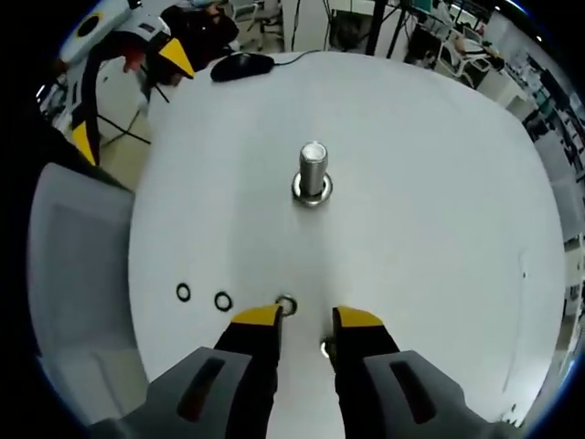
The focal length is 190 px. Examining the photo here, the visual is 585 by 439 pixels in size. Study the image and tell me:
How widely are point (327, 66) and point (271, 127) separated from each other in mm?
186

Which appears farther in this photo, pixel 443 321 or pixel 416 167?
pixel 416 167

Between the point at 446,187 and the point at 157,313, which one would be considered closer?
the point at 157,313

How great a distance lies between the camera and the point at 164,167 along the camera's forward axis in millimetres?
203

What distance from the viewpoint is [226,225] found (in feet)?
0.589

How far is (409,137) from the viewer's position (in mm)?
209

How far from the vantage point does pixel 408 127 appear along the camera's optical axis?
0.703 feet

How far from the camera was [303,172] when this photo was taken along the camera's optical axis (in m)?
0.138

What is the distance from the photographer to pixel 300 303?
6.28 inches

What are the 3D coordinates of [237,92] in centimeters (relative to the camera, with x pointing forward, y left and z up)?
(23.6, 9.5, 20.1)

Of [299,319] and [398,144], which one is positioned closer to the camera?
[299,319]

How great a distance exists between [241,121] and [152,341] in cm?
29.4

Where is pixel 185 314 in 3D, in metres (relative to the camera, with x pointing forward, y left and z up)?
(0.155, 0.114, -0.090)

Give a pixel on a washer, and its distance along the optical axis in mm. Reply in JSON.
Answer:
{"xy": [288, 305], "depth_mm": 159}

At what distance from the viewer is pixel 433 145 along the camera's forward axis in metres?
0.207

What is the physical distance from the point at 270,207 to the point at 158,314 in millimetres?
173

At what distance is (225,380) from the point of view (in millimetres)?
42

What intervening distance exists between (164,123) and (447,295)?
45.7 cm
